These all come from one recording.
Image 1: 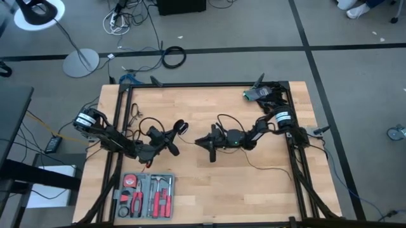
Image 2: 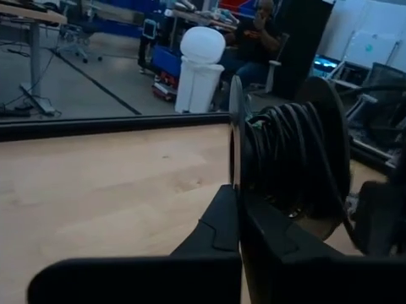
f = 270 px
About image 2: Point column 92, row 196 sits 281 mm from the camera.
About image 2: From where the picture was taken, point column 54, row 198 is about 266 mm away.
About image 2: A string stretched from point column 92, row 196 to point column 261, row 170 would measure 213 mm.
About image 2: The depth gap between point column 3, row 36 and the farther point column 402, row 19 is 1178 mm.
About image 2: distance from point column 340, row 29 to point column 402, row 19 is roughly 722 mm
